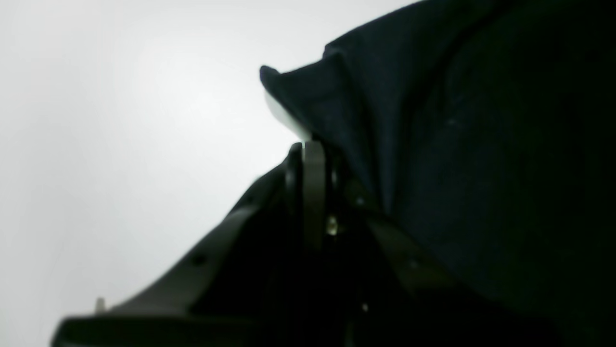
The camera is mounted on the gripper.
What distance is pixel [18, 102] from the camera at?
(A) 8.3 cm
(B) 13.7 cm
B
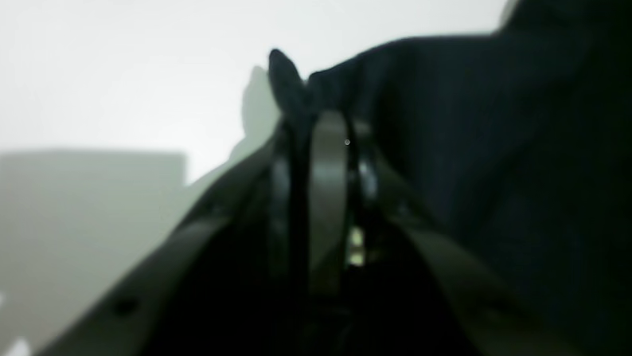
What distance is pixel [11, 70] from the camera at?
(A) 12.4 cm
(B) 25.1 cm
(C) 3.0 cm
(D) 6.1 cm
A
